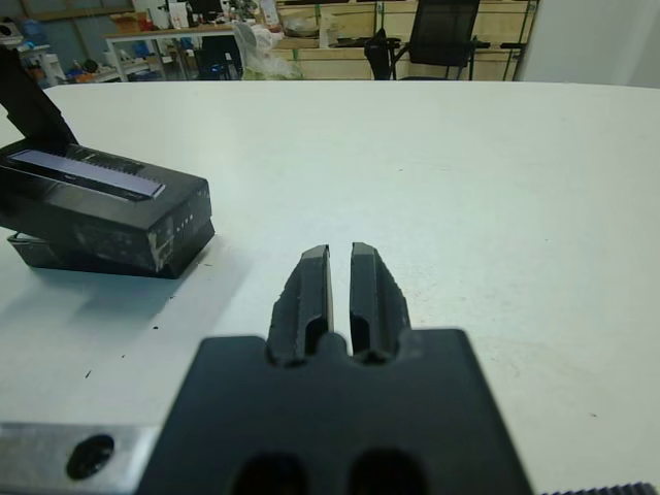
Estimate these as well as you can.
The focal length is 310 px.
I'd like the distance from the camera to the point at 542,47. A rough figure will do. 7ft
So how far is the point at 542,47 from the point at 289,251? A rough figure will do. 9ft
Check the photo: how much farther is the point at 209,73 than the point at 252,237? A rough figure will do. 10ft
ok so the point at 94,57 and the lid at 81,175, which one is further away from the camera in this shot the point at 94,57
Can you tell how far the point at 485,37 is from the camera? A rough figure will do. 7ft
